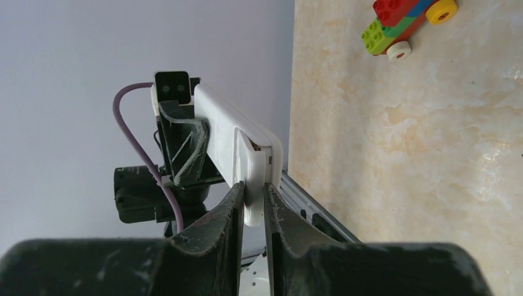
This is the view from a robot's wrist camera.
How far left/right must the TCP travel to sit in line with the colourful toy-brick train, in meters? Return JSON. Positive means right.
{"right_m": 0.160}

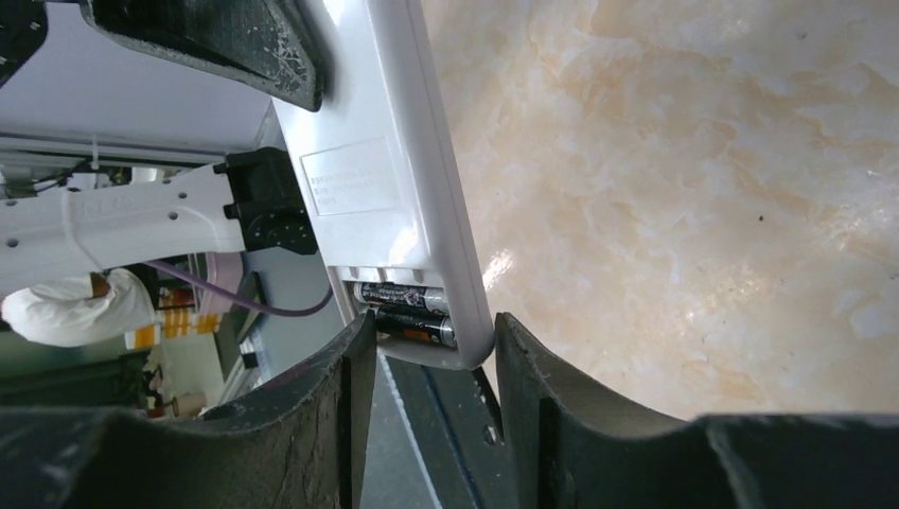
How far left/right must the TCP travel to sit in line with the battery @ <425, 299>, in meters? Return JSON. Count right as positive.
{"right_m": -0.003}

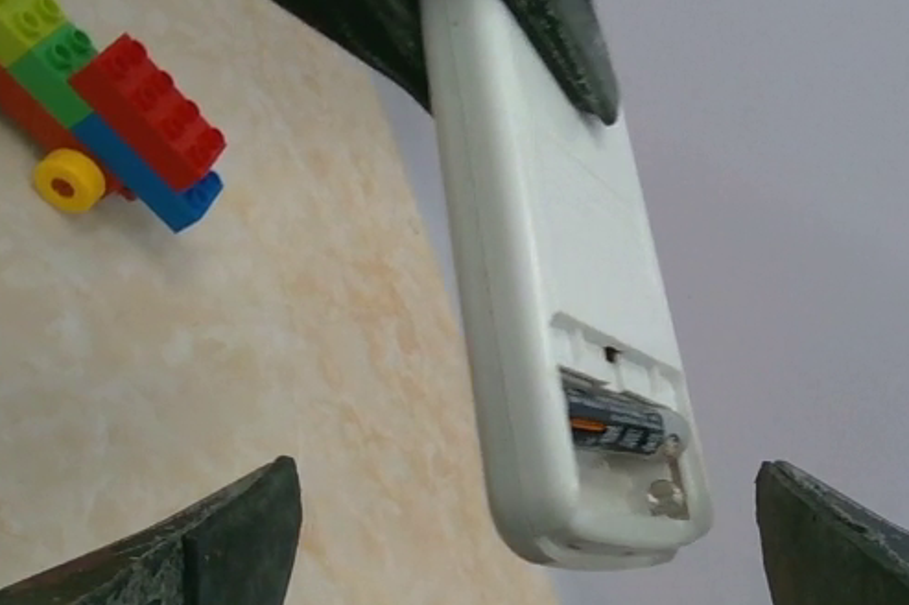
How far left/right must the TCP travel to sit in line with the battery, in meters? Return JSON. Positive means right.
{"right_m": 0.017}

